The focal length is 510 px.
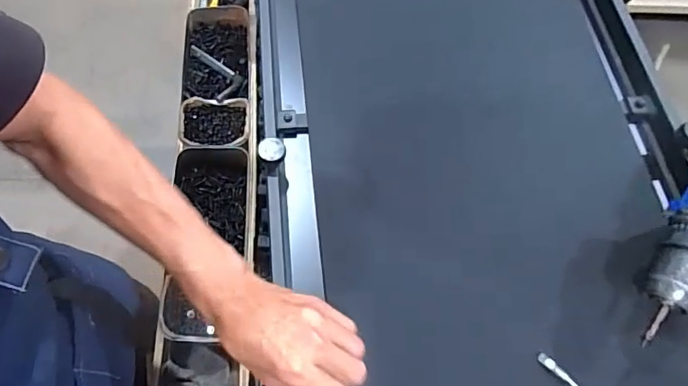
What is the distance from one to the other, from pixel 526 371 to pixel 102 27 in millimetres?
2087

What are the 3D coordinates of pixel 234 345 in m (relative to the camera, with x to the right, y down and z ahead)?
(-0.094, 0.128, 0.429)

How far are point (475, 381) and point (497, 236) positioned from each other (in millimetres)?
145

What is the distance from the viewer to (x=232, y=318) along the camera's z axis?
1.413 ft

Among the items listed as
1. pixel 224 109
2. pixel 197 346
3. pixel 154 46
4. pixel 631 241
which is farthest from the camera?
pixel 154 46

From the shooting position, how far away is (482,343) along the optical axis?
1.806ft

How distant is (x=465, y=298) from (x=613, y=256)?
16.2cm

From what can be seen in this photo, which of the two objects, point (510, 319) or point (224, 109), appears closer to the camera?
point (510, 319)

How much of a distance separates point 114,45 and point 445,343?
2.011 m

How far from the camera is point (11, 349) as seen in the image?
311mm

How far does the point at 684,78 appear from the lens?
76.69 inches

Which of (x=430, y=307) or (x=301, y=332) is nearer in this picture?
(x=301, y=332)

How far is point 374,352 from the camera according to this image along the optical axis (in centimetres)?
55.7

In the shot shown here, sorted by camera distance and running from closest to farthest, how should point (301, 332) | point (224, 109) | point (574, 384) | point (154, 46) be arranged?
point (301, 332) → point (574, 384) → point (224, 109) → point (154, 46)

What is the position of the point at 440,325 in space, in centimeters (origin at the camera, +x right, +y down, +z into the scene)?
(9.5, 13.5, 55.9)

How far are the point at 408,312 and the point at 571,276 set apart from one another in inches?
6.59

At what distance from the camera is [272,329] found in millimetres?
422

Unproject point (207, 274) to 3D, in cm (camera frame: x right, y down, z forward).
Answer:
(-11.8, 6.9, 42.7)

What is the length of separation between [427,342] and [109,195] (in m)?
0.353

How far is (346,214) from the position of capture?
1.911 ft

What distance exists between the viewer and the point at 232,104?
0.892 m

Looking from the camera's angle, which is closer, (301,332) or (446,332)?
(301,332)

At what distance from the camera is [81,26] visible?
6.514 ft
